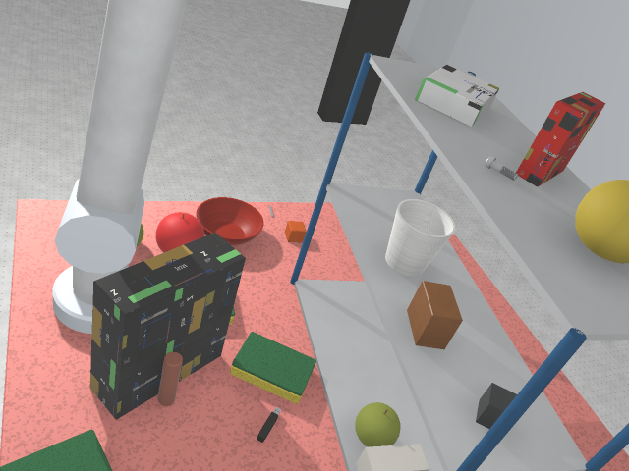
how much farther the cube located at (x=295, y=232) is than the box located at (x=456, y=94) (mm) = 438
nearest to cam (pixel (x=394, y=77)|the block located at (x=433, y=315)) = block located at (x=433, y=315)
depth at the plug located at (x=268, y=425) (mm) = 739
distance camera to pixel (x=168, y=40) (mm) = 582
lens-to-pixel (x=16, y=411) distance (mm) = 677
